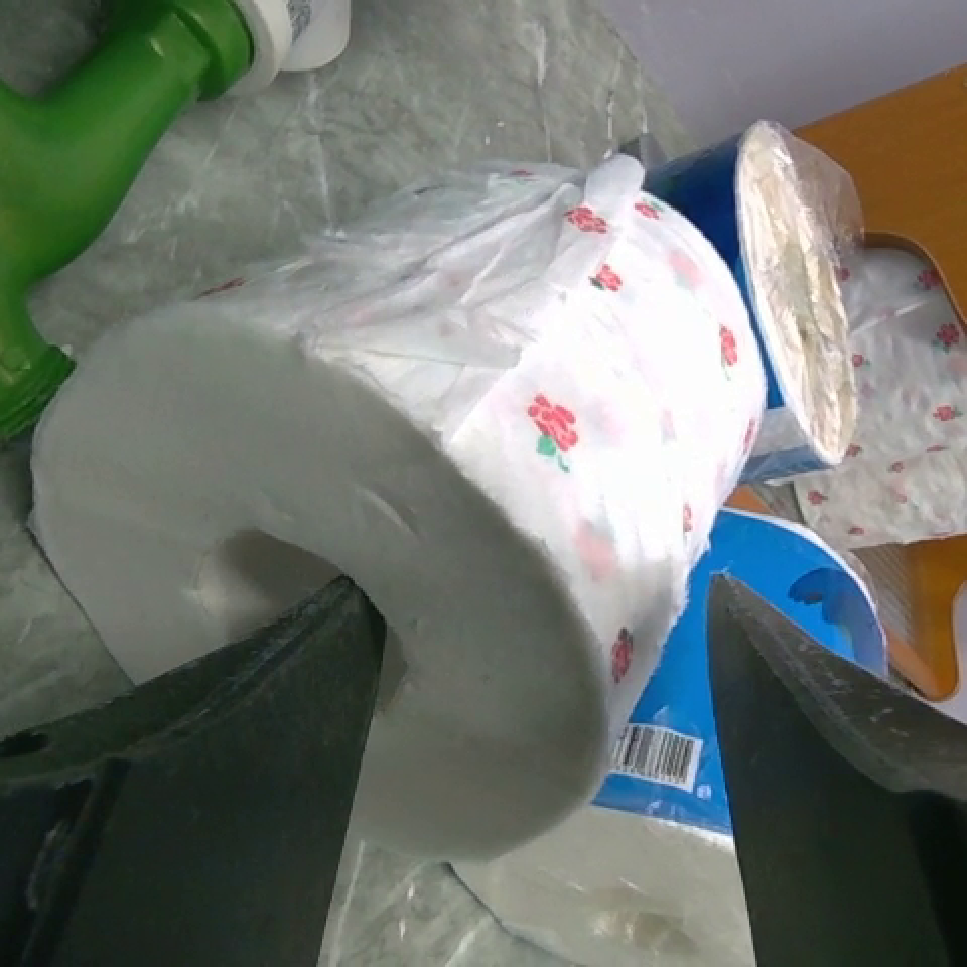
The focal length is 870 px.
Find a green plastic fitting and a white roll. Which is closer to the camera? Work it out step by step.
Green plastic fitting: at (1, 170), depth ≈ 14.4 cm
White roll: at (440, 411), depth ≈ 11.6 cm
Comparison: 11.6 < 14.4
Closer: white roll
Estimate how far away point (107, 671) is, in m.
0.171
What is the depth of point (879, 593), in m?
0.696
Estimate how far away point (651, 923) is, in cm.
22.0
